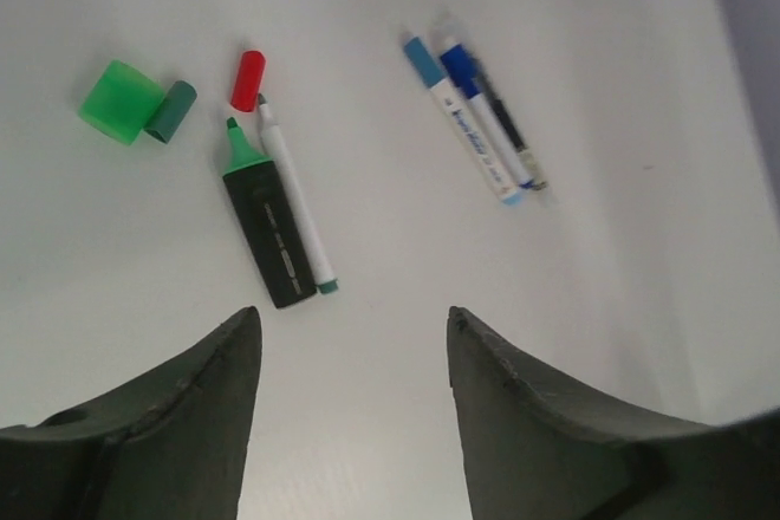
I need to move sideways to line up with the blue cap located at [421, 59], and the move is 0.04 meters right.
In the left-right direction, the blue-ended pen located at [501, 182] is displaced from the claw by 0.09 meters right.
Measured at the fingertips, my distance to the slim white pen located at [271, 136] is 0.15 meters.
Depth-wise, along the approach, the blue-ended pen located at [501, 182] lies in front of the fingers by 0.16 meters.
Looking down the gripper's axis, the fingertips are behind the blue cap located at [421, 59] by 0.21 meters.
